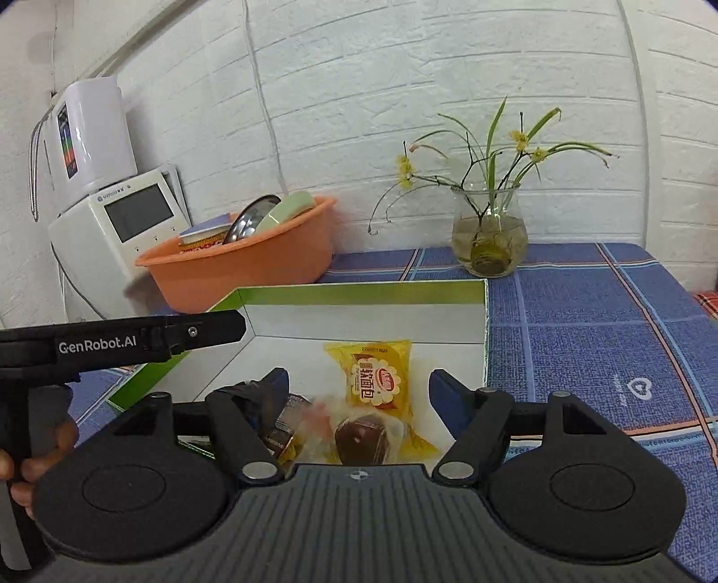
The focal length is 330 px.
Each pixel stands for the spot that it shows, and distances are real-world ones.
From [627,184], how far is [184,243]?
759 mm

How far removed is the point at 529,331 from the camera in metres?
0.307

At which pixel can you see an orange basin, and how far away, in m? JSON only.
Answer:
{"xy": [242, 265], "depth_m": 0.397}

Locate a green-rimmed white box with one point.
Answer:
(482,314)

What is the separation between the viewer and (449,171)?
48.4 centimetres

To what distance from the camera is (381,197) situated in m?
0.569

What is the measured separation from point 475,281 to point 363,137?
1.200 feet

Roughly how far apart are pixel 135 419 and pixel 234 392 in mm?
32

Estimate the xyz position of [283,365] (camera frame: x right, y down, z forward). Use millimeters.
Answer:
(-82, 78, 341)

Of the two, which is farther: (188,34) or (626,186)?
(188,34)

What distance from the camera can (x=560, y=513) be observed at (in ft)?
0.128

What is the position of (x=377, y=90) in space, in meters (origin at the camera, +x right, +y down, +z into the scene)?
(0.026, -0.332, 0.479)

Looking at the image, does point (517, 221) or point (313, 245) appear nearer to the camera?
point (517, 221)

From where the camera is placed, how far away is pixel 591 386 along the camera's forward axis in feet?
0.719

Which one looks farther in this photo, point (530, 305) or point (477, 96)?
point (477, 96)

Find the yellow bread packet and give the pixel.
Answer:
(375, 377)

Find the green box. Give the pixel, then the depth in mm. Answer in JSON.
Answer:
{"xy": [368, 292], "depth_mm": 325}

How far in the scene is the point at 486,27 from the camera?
0.367 m

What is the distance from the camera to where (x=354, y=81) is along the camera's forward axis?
48.2 centimetres

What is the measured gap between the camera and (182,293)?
470mm

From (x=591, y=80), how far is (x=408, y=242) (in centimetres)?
43.9
